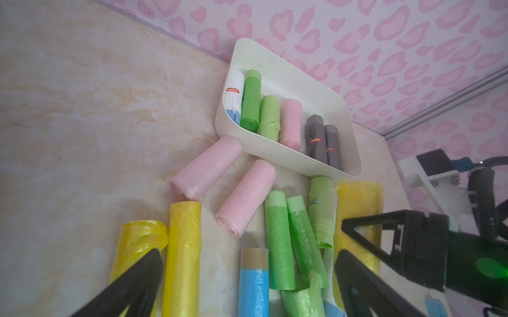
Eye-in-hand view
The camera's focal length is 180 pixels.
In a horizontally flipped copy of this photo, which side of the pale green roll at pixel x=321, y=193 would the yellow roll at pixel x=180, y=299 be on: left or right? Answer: right
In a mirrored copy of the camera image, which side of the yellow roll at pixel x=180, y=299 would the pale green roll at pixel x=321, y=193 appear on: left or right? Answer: left
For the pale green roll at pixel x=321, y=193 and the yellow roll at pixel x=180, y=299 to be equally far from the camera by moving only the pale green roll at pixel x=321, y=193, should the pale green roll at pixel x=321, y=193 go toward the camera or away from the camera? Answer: toward the camera
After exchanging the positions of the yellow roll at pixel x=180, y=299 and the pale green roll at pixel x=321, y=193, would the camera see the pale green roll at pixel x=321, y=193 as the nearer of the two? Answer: yes
